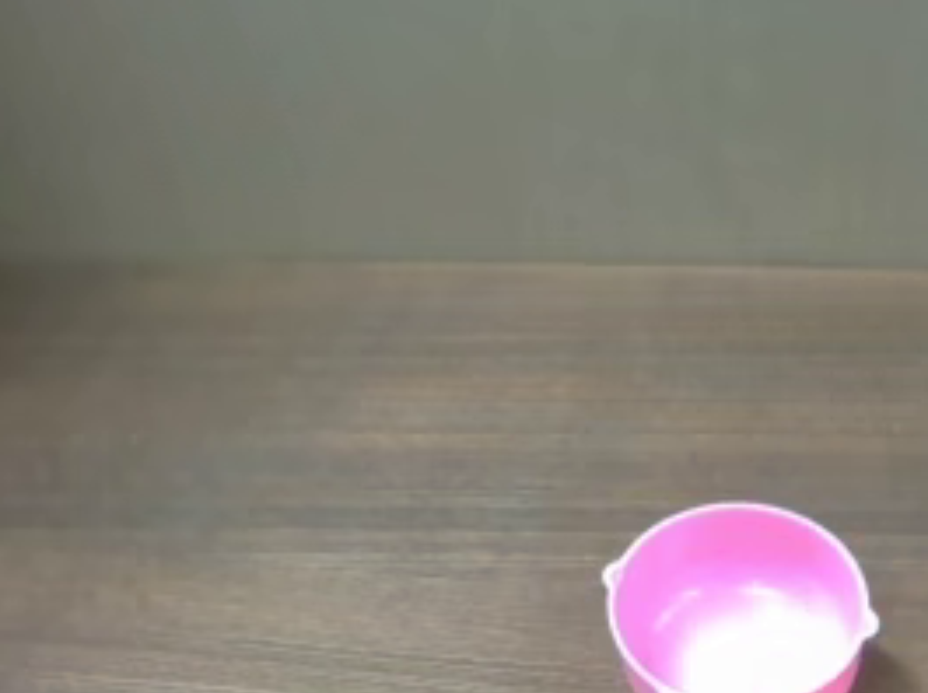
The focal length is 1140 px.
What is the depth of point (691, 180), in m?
0.60
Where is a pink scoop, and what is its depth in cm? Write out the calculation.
Position in the image: (744, 621)
Edge pixels: (627, 664), (861, 581)
Span in pixels = sqrt((861 - 627)**2 + (664 - 581)**2) = 248 px
True span ~ 7.2 cm
Depth = focal length * true span / span in pixels = 1140 * 7.2 / 248 = 33.1 cm
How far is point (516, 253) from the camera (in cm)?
64.2
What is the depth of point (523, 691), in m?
0.35
